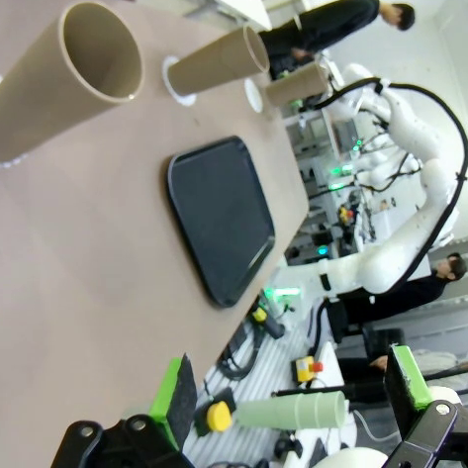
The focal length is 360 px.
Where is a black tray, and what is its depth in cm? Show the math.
Location: (215, 190)
Endpoints: (200, 148), (247, 285)
Size in pixels = sqrt((247 - 200)**2 + (285 - 148)**2) = 145 px
Actual size ~ 26.4 cm
Depth = focal length * actual size / size in pixels = 360 * 26.4 / 145 = 65.5 cm
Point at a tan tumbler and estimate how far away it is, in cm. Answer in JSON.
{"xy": [69, 69], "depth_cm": 18.1}
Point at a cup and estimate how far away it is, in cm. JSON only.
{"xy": [305, 82], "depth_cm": 91.0}
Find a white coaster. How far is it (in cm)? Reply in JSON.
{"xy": [186, 101], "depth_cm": 61.3}
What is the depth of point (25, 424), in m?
0.238
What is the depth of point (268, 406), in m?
0.785
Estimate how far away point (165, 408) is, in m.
0.100
